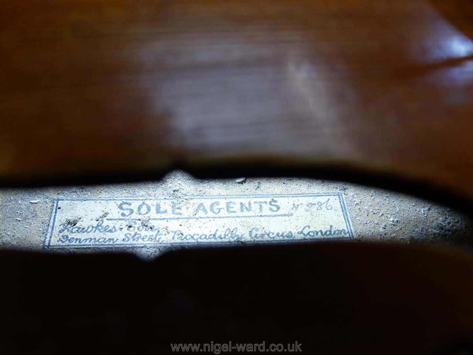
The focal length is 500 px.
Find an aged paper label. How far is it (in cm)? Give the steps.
Pixel: (195, 221)
Edge pixels: (49, 228), (347, 216)
Apparent size = √((347 − 49)² + (228 − 216)²) = 298 px
True size ≈ 5.5 cm
Distance = focal length × true size / apparent size = 500 × 5.5 / 298 = 9.2 cm
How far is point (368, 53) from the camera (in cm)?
4.8
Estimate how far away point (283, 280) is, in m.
0.05
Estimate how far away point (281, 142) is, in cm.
4.4
